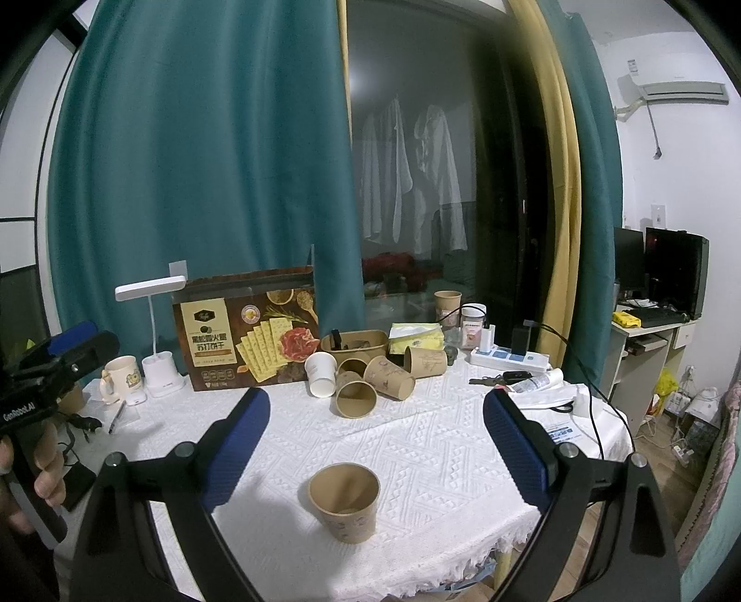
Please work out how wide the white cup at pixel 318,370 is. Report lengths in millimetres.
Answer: Around 62 mm.
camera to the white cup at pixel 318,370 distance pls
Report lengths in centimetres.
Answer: Around 57.0 cm.
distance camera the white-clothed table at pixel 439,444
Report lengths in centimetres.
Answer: Around 40.9 cm.
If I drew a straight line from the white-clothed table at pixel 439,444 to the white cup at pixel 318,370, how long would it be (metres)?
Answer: Around 0.286 m.
